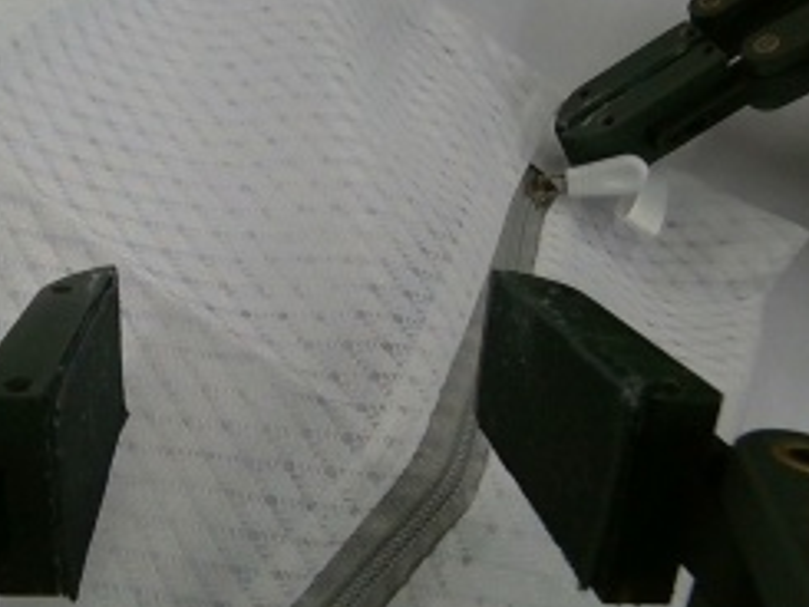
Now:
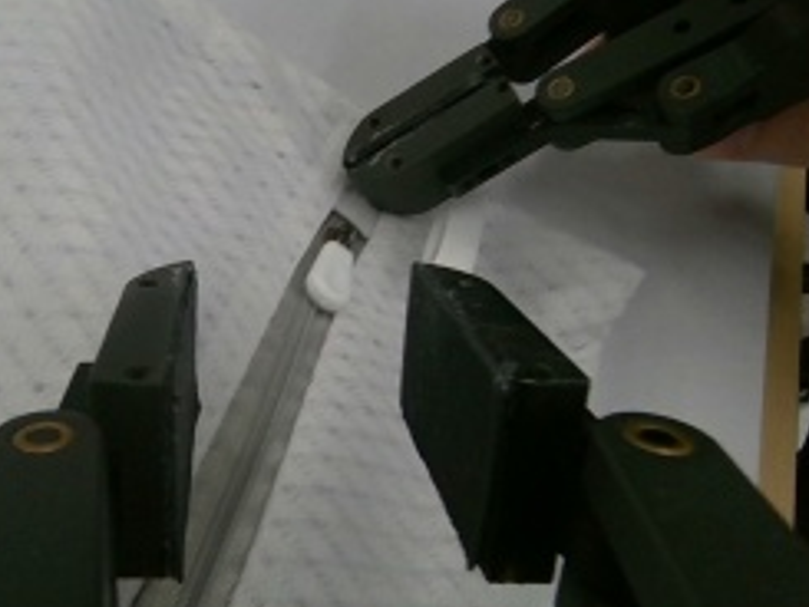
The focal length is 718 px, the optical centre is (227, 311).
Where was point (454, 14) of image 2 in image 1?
[630, 5]
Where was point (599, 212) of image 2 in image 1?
[763, 182]
